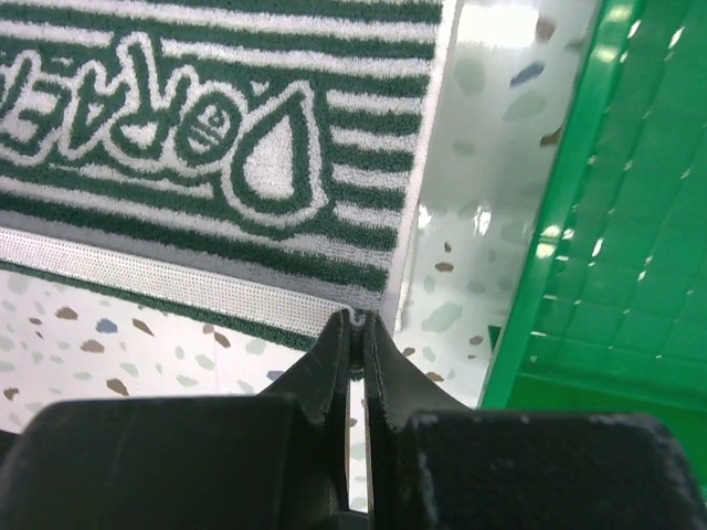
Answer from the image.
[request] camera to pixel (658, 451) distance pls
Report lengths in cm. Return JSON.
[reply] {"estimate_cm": 3.1}
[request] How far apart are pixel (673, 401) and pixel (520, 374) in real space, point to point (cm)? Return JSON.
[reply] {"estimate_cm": 9.3}
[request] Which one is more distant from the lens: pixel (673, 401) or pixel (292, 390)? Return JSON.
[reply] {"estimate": "pixel (673, 401)"}
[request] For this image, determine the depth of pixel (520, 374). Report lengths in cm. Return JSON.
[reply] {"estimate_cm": 27.2}
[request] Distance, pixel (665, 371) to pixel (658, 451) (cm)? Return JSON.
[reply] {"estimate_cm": 28.2}
